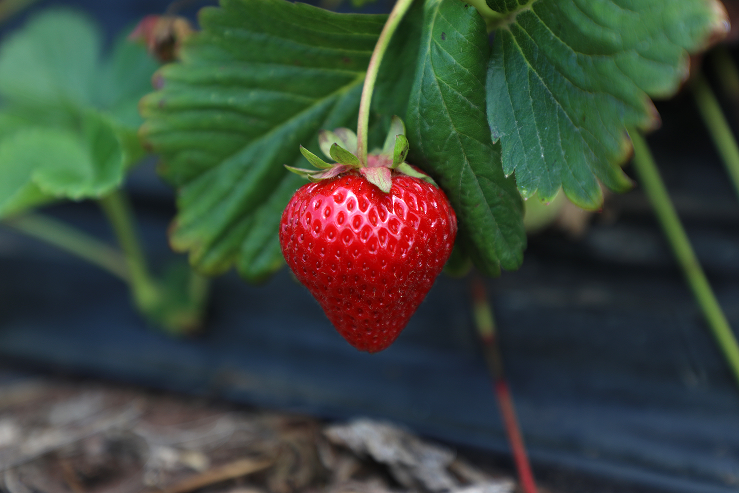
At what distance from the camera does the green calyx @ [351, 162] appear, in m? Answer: It's 0.132m away.
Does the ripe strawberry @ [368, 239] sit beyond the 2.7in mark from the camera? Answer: yes
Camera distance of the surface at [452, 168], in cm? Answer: That's 13.8cm.
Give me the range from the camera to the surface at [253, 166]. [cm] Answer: 16.5cm.
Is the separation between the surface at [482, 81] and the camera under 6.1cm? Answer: no
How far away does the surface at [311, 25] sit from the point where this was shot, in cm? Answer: Looks like 15.2cm.
